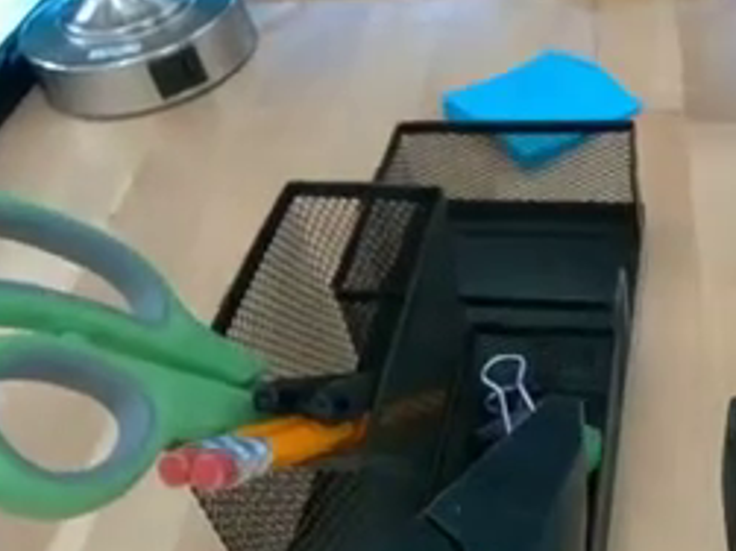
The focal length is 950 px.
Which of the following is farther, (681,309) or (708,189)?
(708,189)

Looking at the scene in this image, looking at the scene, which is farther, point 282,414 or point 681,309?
point 681,309

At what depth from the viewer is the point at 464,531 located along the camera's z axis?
7.1 centimetres

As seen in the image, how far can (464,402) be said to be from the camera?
0.33 meters

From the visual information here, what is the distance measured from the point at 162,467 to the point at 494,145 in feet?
0.92

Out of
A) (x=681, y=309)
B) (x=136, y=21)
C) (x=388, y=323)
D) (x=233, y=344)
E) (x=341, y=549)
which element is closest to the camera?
(x=233, y=344)

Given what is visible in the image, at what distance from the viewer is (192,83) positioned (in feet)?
1.86

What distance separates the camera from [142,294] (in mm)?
245

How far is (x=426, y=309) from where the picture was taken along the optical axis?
0.29 meters

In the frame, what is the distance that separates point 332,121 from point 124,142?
11.5 cm

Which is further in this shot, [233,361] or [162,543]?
[162,543]

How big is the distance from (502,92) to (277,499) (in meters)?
0.29

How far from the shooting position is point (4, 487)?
191 mm

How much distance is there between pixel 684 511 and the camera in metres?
0.30

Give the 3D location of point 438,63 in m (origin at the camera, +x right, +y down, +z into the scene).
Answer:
(0.041, -0.122, 0.547)

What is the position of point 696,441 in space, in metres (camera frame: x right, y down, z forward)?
(0.115, 0.059, 0.321)

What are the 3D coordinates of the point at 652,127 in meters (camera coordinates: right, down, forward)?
(0.142, -0.075, 0.460)

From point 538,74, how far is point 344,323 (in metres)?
0.23

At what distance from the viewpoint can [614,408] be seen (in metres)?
0.32

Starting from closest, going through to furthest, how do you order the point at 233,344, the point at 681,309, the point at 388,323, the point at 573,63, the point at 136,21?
the point at 233,344 → the point at 388,323 → the point at 681,309 → the point at 573,63 → the point at 136,21

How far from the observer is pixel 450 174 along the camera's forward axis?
17.16 inches

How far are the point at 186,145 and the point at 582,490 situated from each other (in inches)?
18.46

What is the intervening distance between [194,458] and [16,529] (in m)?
0.21
